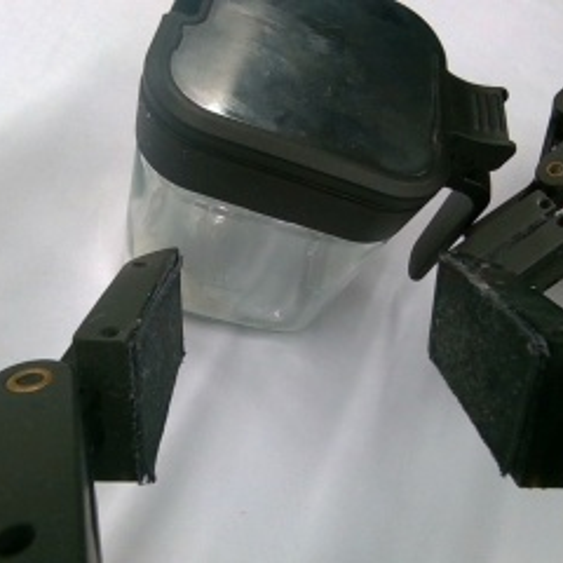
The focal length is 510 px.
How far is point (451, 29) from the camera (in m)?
0.306
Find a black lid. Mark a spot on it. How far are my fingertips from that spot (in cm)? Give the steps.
Where the fingertips would meet: pixel (303, 290), depth ≈ 11.2 cm
Black lid: pixel (294, 123), depth ≈ 11.7 cm
Ahead = object depth - fingertip depth = 11.7 - 11.2 = 0.5 cm
Right of the fingertips ≈ -0.2 cm
Down from the fingertips ≈ -3.8 cm
Straight-line distance = √(ahead² + right² + down²) = √(0.5² + (-0.2)² + (-3.8)²) = 3.8 cm
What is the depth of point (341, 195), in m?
0.119
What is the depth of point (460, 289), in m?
0.094
